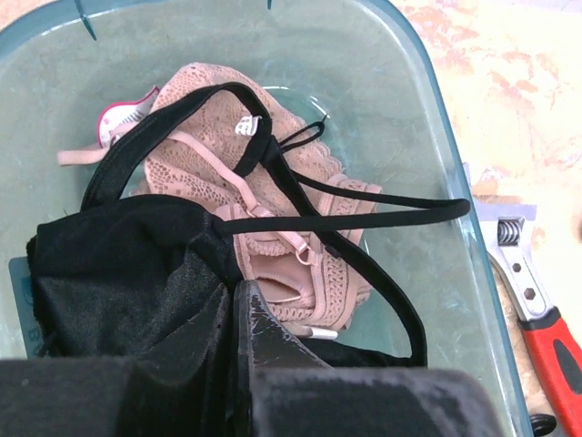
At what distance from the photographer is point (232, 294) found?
0.132 metres

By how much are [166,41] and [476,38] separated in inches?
9.39

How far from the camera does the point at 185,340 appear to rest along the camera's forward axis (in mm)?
88

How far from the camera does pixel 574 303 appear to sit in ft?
1.011

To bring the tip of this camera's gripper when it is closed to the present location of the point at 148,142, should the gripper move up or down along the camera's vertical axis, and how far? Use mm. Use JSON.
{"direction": "up", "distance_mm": 65}

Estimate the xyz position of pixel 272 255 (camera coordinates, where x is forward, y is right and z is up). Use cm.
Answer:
(22.0, -1.1, -2.1)

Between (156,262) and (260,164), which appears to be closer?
(156,262)

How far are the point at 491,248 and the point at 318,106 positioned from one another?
161mm

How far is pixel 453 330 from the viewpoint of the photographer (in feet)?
0.957

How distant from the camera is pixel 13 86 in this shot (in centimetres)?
18.9

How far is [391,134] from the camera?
29.8 centimetres

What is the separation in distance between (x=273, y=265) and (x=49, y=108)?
19.1cm

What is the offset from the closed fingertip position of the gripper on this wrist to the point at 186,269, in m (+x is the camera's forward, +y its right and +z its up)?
(0.018, -0.025, 0.005)

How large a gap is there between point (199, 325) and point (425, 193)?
16.5 cm

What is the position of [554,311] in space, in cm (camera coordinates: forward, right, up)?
(29.0, 18.7, -6.6)

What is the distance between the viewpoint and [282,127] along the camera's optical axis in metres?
0.259

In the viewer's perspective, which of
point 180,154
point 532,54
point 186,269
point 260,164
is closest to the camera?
point 186,269

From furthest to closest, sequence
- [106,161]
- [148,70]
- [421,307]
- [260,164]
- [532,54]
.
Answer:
[532,54]
[421,307]
[148,70]
[260,164]
[106,161]

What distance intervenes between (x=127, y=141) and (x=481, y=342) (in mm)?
209

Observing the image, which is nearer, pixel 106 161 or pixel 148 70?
pixel 106 161

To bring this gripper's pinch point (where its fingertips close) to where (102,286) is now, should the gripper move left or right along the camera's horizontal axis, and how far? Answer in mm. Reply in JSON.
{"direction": "left", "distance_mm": 68}

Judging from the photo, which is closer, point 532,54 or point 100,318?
point 100,318

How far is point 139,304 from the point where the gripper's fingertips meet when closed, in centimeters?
5.5

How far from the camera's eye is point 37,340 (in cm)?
18.5

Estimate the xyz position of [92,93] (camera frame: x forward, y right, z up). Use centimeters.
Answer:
(26.4, -14.0, 8.8)

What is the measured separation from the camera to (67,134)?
0.849ft

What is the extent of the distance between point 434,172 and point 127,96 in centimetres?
20.7
